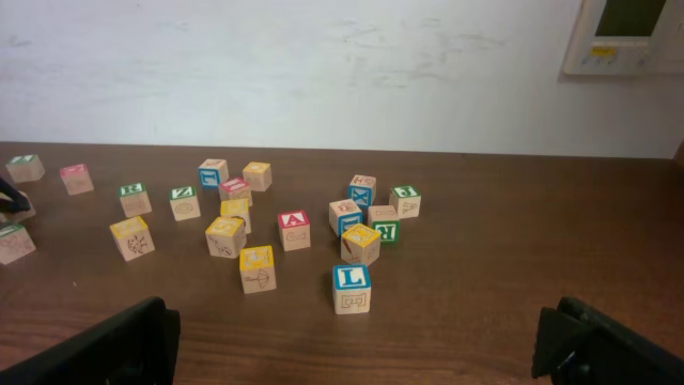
To fit around the cube at <350, 276>, the fingers should spread 3.1cm.
